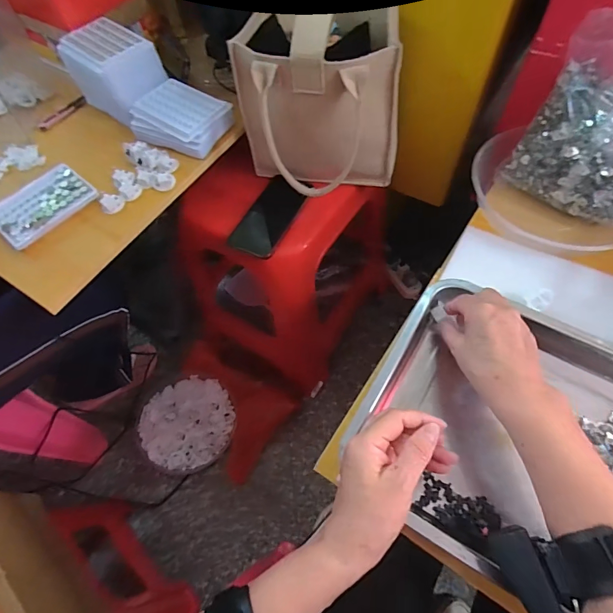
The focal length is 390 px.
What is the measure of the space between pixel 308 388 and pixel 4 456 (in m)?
0.63

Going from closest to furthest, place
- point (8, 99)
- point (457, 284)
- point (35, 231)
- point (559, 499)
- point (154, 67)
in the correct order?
point (559, 499) < point (457, 284) < point (35, 231) < point (154, 67) < point (8, 99)

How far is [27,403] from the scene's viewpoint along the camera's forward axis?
817mm

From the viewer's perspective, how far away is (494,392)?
35.1 cm

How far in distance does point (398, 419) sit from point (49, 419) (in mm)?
850

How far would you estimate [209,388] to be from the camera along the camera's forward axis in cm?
103.8

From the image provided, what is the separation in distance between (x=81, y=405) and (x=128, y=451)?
280 mm

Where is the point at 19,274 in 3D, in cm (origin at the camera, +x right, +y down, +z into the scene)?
(-41.7, -4.6, 56.6)

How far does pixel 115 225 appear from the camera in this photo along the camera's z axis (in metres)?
0.59

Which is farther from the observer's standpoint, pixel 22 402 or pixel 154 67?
pixel 22 402

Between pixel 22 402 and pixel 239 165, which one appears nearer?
pixel 239 165

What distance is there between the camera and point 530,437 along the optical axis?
32.0 cm

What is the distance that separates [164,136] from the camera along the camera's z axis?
621 mm

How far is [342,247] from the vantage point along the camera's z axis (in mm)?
1146

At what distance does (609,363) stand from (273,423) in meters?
0.70

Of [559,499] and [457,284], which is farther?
[457,284]

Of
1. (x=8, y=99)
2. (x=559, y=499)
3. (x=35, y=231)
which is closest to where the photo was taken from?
(x=559, y=499)

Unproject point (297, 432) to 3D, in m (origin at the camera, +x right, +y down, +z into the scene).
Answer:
(-0.023, 0.318, 0.984)

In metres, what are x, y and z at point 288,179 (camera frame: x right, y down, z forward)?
(-0.028, -0.190, 0.586)

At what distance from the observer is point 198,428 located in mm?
974

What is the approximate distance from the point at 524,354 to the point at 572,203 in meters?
0.31

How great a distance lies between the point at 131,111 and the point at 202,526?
843 millimetres

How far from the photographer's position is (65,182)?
624 millimetres
